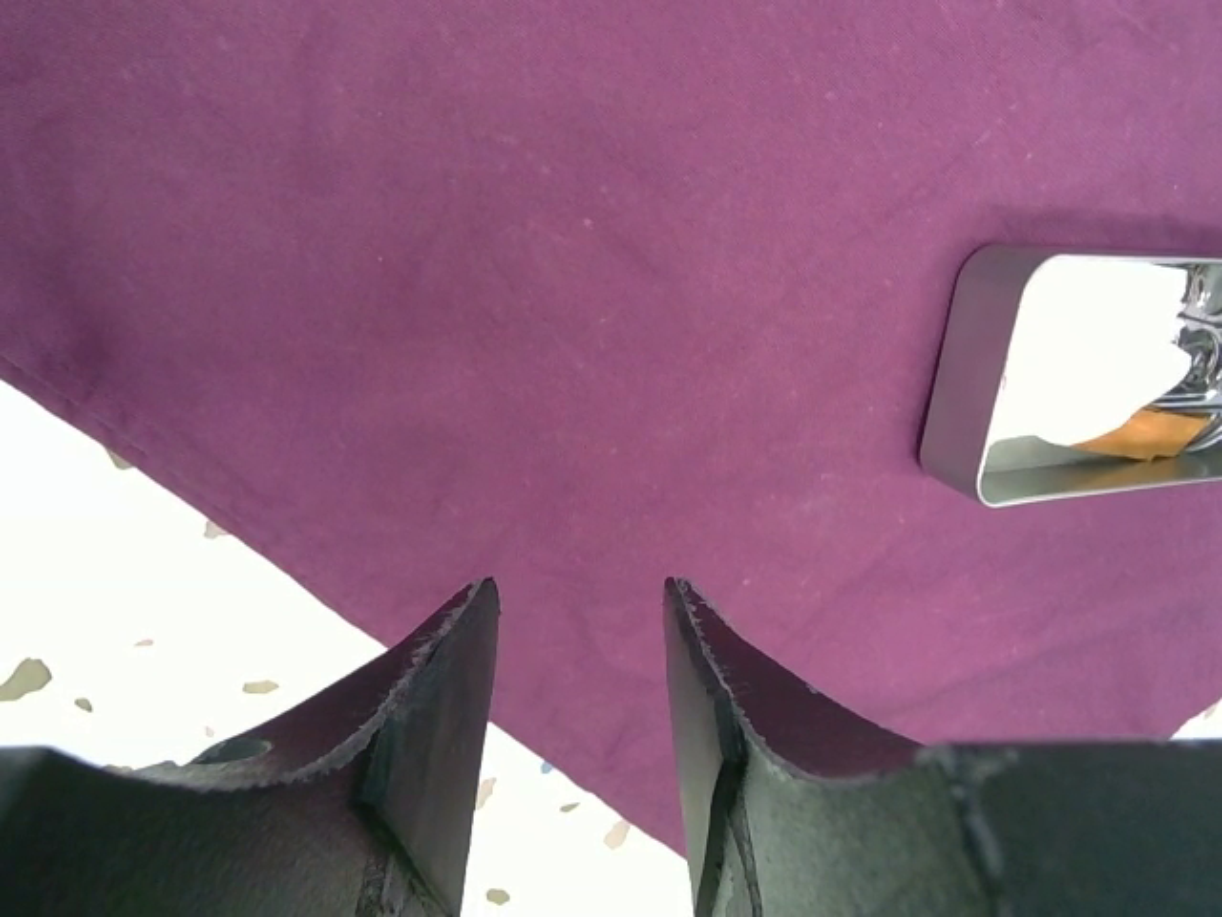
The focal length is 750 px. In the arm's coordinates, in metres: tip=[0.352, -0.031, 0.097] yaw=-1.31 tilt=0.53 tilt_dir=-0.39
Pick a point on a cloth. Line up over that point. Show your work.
Cloth: at (554, 297)
Spot straight below the gripper: (497, 433)
Offset right in the picture ~ 0.019 m
Offset up in the picture ~ 0.039 m
Picture right, in the arm's axes = (cos(yaw), sin(yaw)) = (cos(-1.31), sin(-1.31)) = (0.258, -0.966)
Picture up, in the arm's axes = (-sin(yaw), cos(yaw)) = (0.966, 0.258)
Move = offset right * picture right + offset up * picture up = 0.019 * (0.258, -0.966) + 0.039 * (0.966, 0.258) = (0.043, -0.008) m
New position = tip + move = (0.352, -0.031) + (0.043, -0.008) = (0.395, -0.039) m
Length of the move = sqrt(0.043**2 + (-0.008)**2) = 0.044 m
Already lined up (within 0.02 m)? 0.044 >= 0.02, so no
